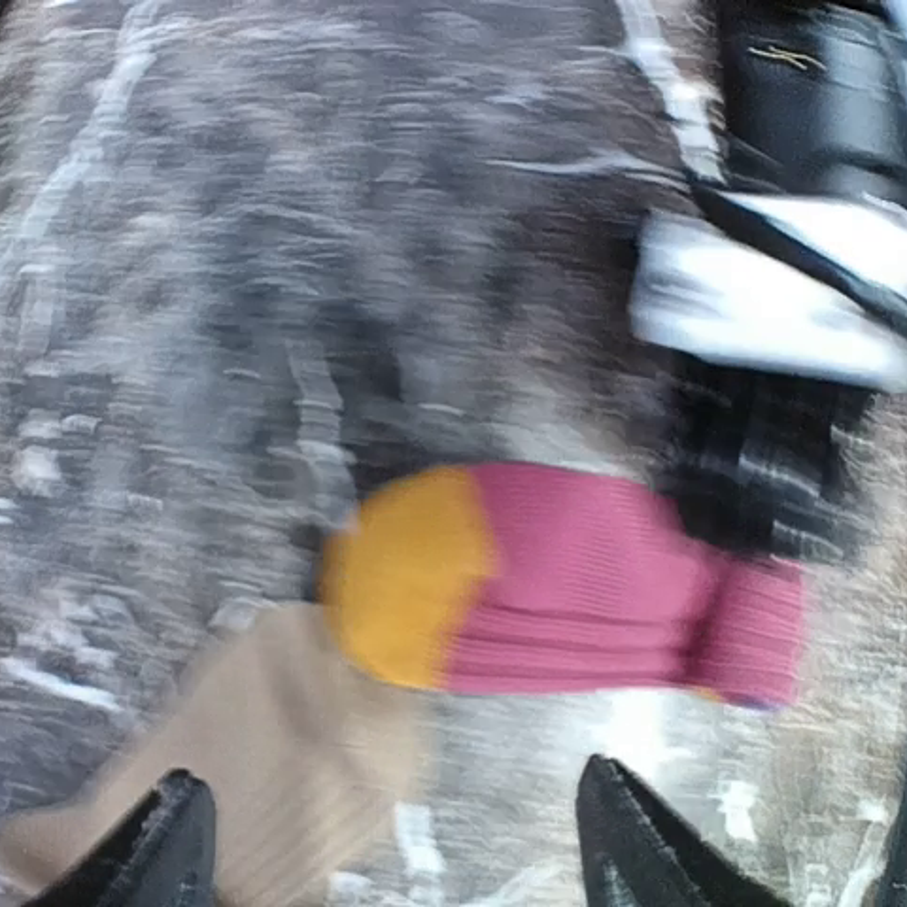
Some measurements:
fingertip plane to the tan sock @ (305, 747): 0.066 m
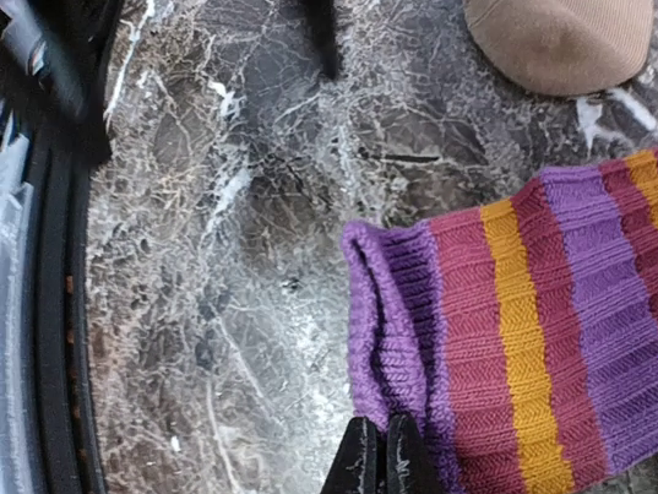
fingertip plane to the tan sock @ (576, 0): 0.092 m
